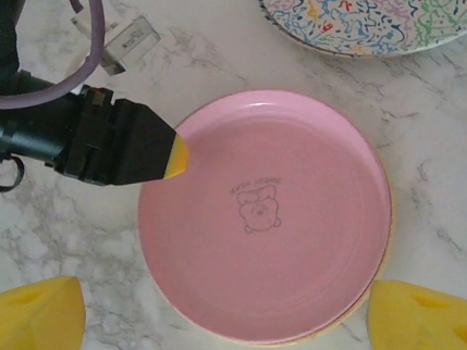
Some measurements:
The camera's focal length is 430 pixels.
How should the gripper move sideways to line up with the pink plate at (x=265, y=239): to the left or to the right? Right.
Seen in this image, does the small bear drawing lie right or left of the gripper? Right.
